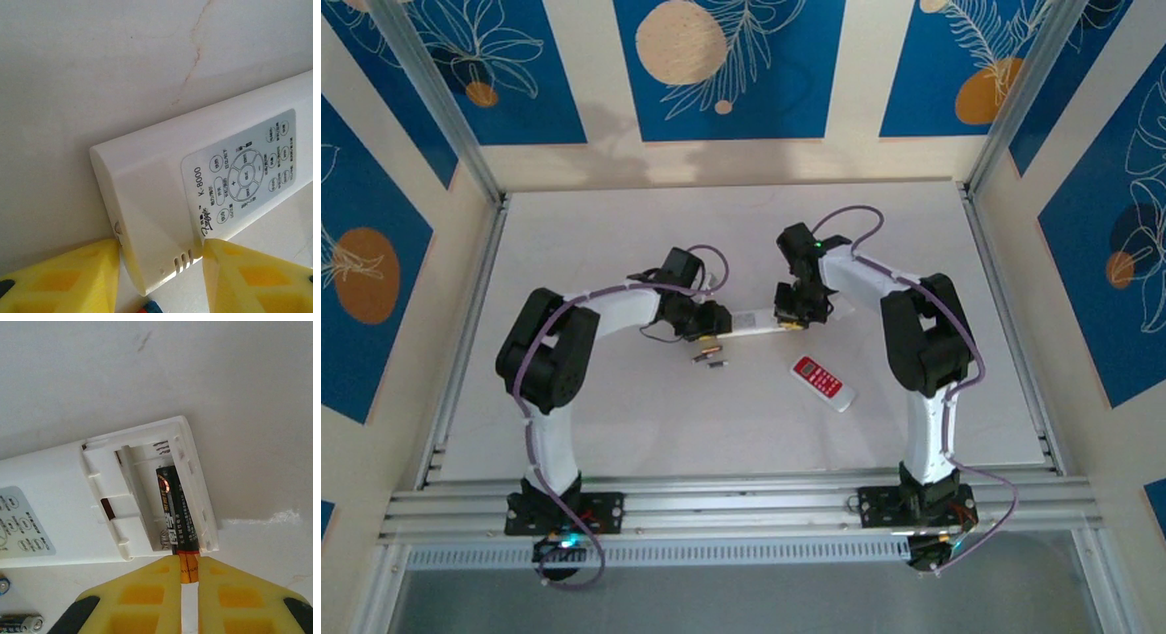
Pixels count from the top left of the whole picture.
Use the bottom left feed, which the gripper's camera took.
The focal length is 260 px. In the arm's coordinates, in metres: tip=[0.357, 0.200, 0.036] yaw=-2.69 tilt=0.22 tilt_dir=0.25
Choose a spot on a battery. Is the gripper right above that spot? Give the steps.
Battery: at (174, 509)
Spot straight below the gripper: (195, 556)
Error right in the picture ~ -0.007 m
Error up in the picture ~ 0.021 m
Picture right, in the arm's axes = (cos(yaw), sin(yaw)) = (cos(-2.69), sin(-2.69)) = (-0.900, -0.436)
Picture up, in the arm's axes = (-sin(yaw), cos(yaw)) = (0.436, -0.900)
Move = error right * picture right + error up * picture up = -0.007 * (-0.900, -0.436) + 0.021 * (0.436, -0.900) = (0.015, -0.016) m
Target = tip + move = (0.357, 0.200) + (0.015, -0.016) = (0.372, 0.184) m
Length of the move = sqrt(0.015**2 + (-0.016)**2) = 0.022 m
Lined up (within 0.02 m)? 0.022 >= 0.02, so no
